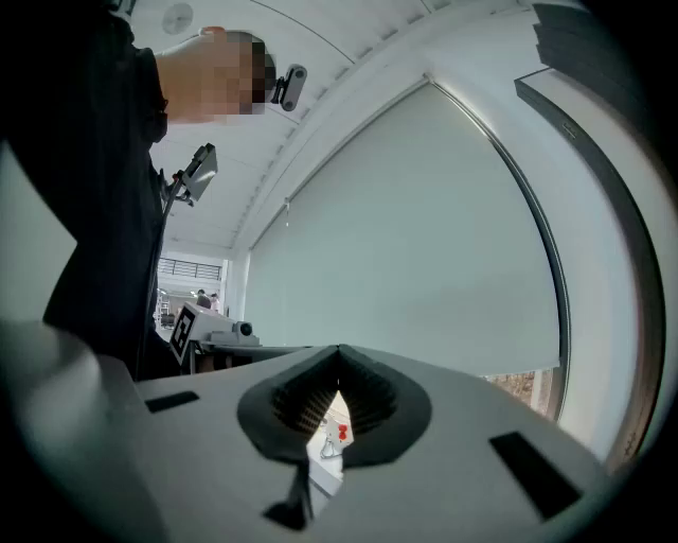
Depth of pixel (300, 313) minus depth of the blind seen at (424, 244)?
A) 24.9 inches
B) 17.2 inches
A
Depth of pixel (318, 260) from the viewer?
A) 30.3 inches
B) 46.3 inches
C) 70.9 inches
D) 108.5 inches
B
Give the depth of pixel (417, 150) relative to the camera.
A) 16.0 inches
B) 26.9 inches
B
I want to know how far pixel (353, 282) is from the camera.
A) 3.6 inches
B) 7.7 inches
C) 36.0 inches
D) 16.7 inches
C
Can you tell how far pixel (355, 238) is from the camera?
A) 76.1 inches
B) 156.4 inches
C) 37.0 inches
D) 321.8 inches
C
